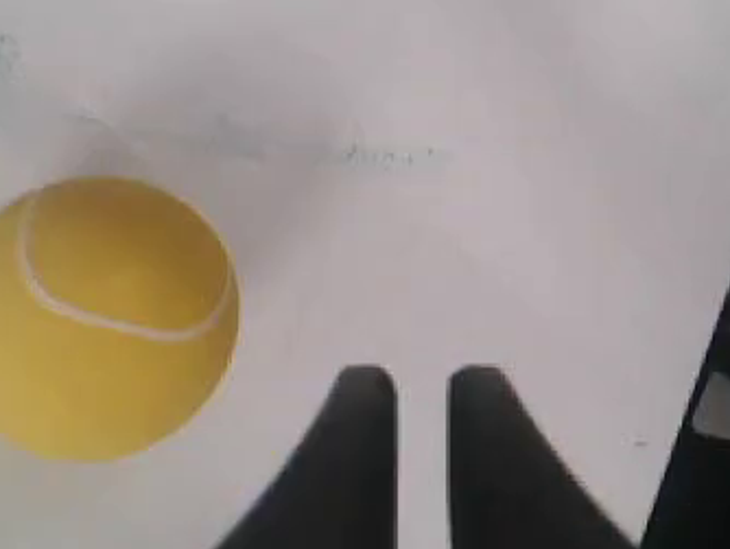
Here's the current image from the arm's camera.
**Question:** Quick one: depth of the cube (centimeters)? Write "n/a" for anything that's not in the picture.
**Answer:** n/a

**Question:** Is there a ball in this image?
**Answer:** Yep

